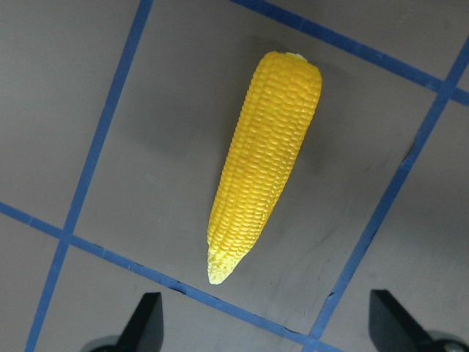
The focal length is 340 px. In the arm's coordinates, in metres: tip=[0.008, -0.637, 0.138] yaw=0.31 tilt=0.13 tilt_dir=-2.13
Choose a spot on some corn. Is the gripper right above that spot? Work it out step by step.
Corn: at (282, 97)
Where the gripper would land: (266, 228)
Gap right in the image ≈ 0.010 m
Gap up in the image ≈ 0.096 m
Image right, in the arm's axes = (cos(yaw), sin(yaw)) = (cos(0.31), sin(0.31)) = (0.952, 0.305)
Image up, in the arm's axes = (-sin(yaw), cos(yaw)) = (-0.305, 0.952)
Move = gap right × image right + gap up × image up = 0.010 × (0.952, 0.305) + 0.096 × (-0.305, 0.952) = (-0.020, 0.094) m
Target = tip + move = (0.008, -0.637) + (-0.020, 0.094) = (-0.012, -0.543) m
Distance to move = √((-0.020)² + 0.094²) = 0.096 m
Lined up (within 0.02 m)? 0.096 ≥ 0.02, so no
